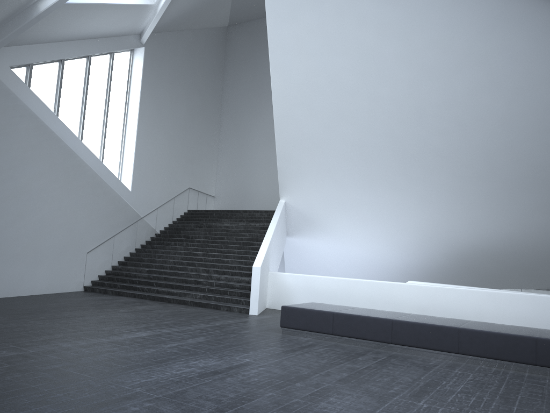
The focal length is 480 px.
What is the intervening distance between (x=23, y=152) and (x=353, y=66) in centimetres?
931

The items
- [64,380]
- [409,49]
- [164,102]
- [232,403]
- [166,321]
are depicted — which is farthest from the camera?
[164,102]

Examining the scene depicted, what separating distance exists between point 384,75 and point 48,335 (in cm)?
946

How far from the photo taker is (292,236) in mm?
20024

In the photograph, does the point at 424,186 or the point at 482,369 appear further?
the point at 424,186

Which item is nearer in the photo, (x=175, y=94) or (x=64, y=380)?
(x=64, y=380)

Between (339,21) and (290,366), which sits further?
(339,21)

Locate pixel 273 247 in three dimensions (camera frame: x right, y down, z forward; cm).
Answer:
(-4, 133, 1540)

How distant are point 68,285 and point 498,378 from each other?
12.9m

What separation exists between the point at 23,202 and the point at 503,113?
12.7m

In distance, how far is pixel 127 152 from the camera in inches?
741

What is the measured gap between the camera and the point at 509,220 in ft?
42.9

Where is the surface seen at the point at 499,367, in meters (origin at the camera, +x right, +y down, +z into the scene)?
(3.62, 2.60, 7.69)

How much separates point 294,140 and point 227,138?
11854mm

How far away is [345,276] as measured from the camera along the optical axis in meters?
19.9

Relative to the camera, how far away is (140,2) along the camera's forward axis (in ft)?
50.7

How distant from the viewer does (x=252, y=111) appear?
86.2 feet

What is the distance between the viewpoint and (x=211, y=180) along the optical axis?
2634 cm

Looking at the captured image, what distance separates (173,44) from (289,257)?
1094 centimetres

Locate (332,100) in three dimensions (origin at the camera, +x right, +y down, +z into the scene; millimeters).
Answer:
(1629, -3021, 13565)

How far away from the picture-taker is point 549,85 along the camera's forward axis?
9991mm

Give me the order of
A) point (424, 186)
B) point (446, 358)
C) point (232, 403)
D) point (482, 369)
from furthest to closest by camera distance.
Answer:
point (424, 186) > point (446, 358) > point (482, 369) > point (232, 403)

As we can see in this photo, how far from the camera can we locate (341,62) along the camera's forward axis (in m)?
12.5
